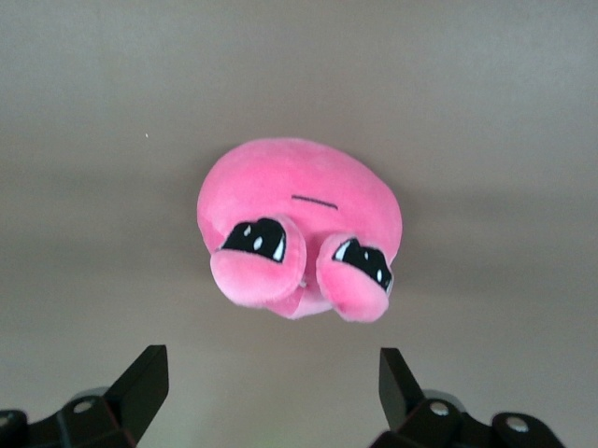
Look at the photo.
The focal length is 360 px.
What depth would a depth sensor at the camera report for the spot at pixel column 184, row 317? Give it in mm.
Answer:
448mm
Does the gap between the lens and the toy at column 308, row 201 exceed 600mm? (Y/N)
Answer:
N
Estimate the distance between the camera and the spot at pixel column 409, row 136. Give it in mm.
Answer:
377mm
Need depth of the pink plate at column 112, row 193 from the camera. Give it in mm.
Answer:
pink plate not found
